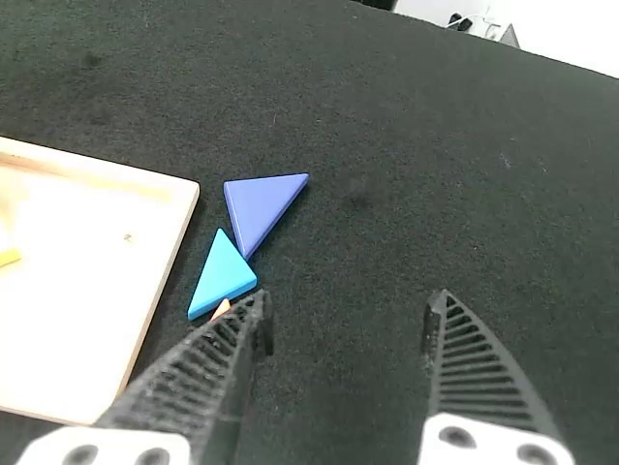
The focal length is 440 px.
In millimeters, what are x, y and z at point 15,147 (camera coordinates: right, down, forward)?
(-147, -42, 217)

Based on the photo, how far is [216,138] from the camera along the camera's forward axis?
9.83 inches

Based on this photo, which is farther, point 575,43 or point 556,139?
point 575,43

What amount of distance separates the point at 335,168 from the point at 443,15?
114.5 cm

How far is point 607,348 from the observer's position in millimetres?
216

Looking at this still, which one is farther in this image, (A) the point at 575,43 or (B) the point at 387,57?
(A) the point at 575,43

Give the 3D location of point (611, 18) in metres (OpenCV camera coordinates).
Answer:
(0.532, -0.376, 0.770)

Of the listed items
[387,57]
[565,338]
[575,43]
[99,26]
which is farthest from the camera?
[575,43]

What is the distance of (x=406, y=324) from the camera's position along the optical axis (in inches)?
8.05

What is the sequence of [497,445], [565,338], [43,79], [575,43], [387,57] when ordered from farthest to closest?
1. [575,43]
2. [387,57]
3. [43,79]
4. [565,338]
5. [497,445]

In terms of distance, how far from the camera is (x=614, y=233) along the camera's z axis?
26.0 centimetres

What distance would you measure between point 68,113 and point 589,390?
29.6cm

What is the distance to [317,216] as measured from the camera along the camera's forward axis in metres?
0.230

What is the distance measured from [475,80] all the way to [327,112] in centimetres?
12.5

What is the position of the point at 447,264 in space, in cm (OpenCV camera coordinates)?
(7.1, 1.7, 22.7)

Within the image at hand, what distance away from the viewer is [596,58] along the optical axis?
81.0cm

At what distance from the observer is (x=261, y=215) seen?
21.5 cm

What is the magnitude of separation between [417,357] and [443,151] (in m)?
0.137

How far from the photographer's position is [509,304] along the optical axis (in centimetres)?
22.0

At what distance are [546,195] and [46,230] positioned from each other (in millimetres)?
273

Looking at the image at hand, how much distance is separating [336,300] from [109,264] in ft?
0.337

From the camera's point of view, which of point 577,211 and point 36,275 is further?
point 577,211

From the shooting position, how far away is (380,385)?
18.7cm
